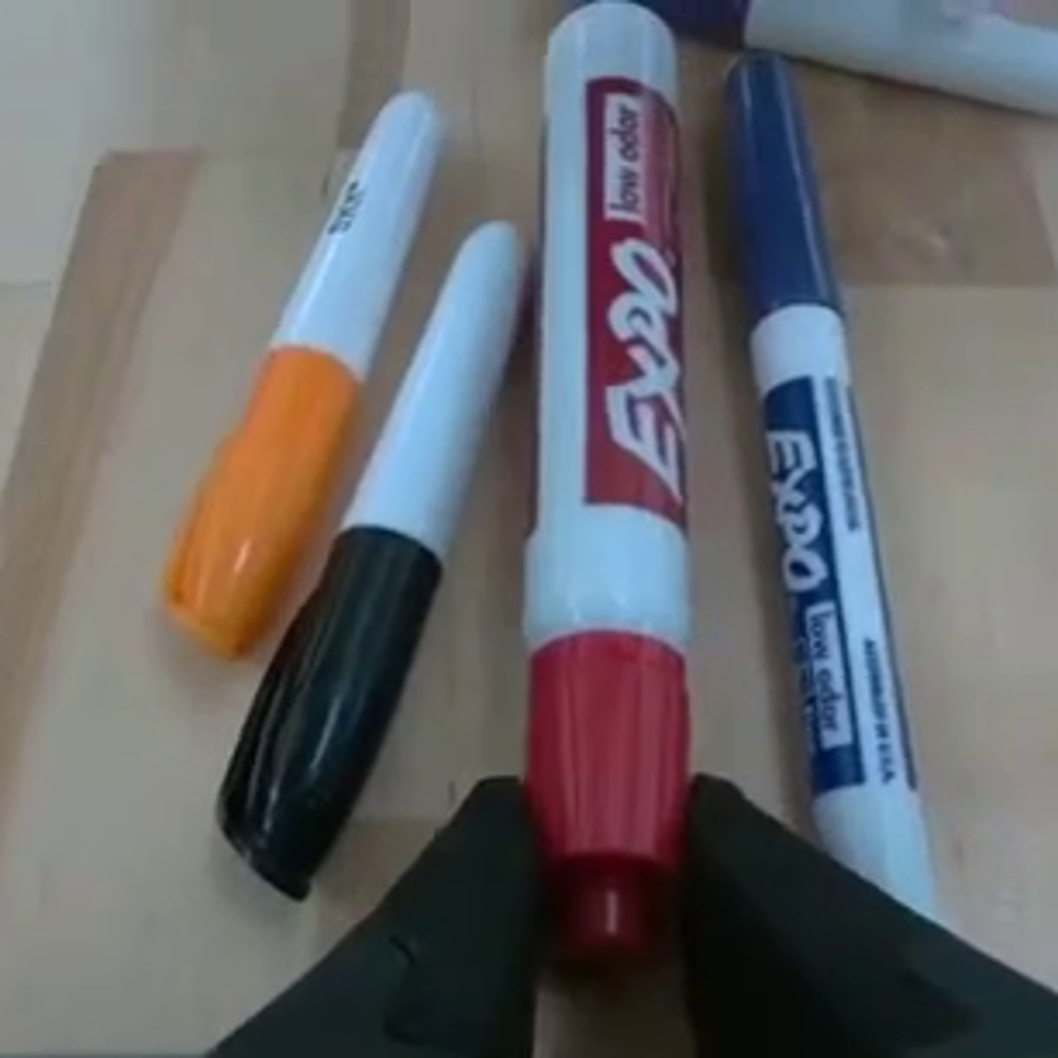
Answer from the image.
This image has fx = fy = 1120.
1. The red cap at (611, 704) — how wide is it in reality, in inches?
About 0.5 in.
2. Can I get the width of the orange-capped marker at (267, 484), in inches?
About 0.4 in.
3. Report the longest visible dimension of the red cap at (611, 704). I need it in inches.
About 1.1 in.
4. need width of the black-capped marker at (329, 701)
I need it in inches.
About 0.5 in.
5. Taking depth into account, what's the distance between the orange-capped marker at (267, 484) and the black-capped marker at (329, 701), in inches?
About 1.1 in.
